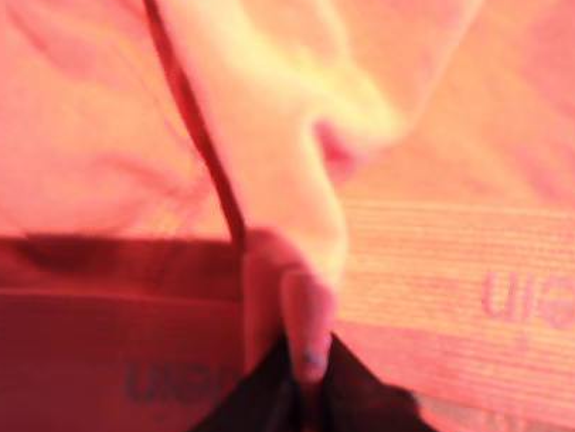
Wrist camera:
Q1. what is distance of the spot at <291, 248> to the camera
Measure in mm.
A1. 119 millimeters.

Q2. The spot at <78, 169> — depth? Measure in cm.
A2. 12.7 centimeters, roughly.

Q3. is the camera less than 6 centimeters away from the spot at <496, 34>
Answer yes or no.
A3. no

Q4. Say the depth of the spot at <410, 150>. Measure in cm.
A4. Estimated at 12.7 centimeters.

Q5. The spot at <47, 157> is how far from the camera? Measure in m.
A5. Close to 0.126 meters.

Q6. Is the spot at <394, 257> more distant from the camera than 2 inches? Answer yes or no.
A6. yes

